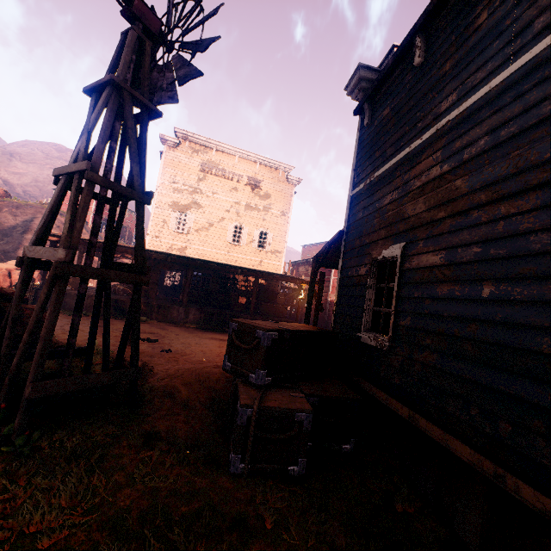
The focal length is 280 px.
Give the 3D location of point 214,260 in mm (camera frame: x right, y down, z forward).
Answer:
(-4427, -1099, 20094)

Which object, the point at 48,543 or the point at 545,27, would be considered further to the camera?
the point at 545,27

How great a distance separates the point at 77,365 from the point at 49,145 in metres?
103

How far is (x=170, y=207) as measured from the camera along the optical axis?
62.8ft

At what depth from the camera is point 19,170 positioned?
6806 cm

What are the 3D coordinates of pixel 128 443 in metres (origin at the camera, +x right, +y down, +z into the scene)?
(-1.99, 2.29, 3.74)

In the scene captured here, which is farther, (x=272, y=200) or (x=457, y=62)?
(x=272, y=200)

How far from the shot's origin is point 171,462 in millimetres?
3496

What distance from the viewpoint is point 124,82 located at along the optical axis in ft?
15.6

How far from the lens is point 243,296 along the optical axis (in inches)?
817

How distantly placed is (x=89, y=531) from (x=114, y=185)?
438cm

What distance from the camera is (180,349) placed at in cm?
952

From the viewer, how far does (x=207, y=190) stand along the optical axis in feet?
65.8

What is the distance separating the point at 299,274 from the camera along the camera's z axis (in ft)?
107

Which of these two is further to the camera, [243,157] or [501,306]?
[243,157]

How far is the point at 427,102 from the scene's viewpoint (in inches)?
173

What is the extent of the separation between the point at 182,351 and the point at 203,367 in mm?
3006

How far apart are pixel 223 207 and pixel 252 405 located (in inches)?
731

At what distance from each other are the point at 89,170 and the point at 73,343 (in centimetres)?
284

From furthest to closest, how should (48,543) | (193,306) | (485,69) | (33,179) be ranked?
(33,179), (193,306), (485,69), (48,543)

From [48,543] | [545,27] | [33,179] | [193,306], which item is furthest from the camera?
[33,179]

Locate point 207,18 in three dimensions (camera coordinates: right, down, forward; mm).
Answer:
(-1253, -4704, 5043)

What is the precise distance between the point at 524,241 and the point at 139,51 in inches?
271
